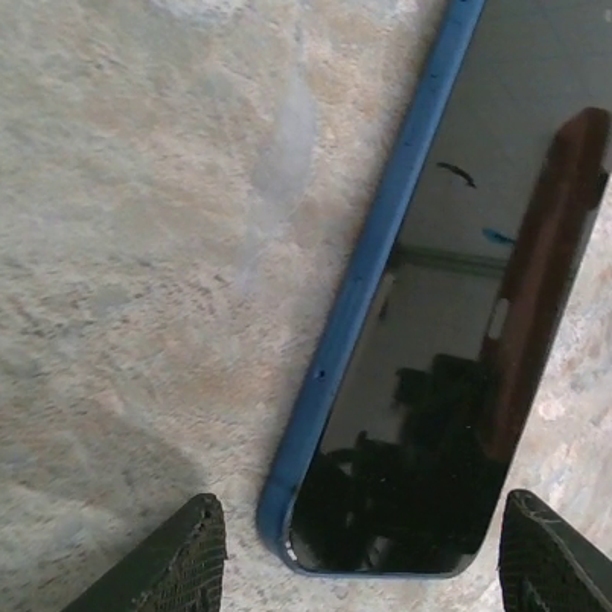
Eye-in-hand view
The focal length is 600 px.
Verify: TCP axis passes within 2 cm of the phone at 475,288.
No.
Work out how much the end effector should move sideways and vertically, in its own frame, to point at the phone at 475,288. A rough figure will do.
Right by 0.02 m, then up by 0.02 m.
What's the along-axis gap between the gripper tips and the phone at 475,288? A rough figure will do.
~0.04 m.
